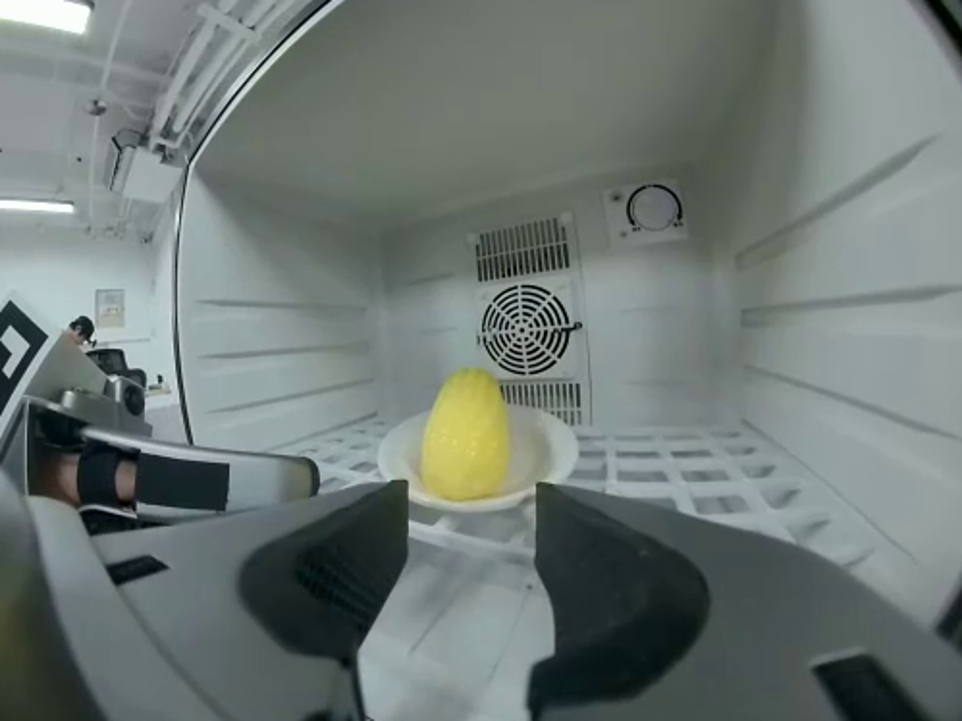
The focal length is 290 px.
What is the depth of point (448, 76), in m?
0.128
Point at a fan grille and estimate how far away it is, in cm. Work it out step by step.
Pixel: (527, 322)
Edges: (494, 297), (558, 361)
Span in the image = √((558 - 494)² + (361 - 297)²) = 91 px
True span ≈ 8.2 cm
Distance from the camera = focal length × true span / span in the image = 290 × 8.2 / 91 = 26.1 cm
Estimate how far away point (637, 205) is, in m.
0.213
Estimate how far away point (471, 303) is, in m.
0.284
